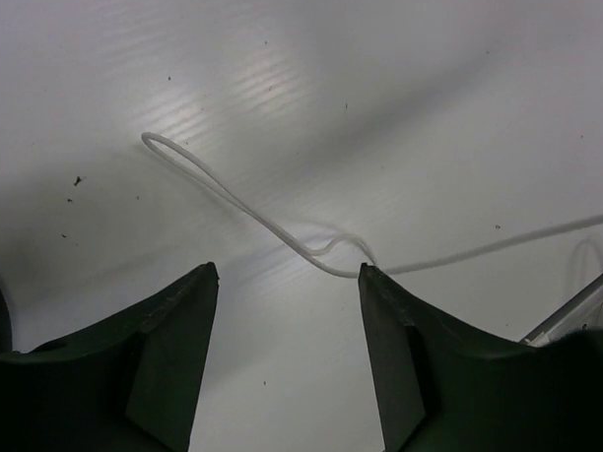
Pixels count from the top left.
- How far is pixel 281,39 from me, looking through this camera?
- 21.6 cm.
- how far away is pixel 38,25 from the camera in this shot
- 17.4 cm.
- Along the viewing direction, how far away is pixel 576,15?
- 30.0 cm.
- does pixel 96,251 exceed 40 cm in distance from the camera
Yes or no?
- No.
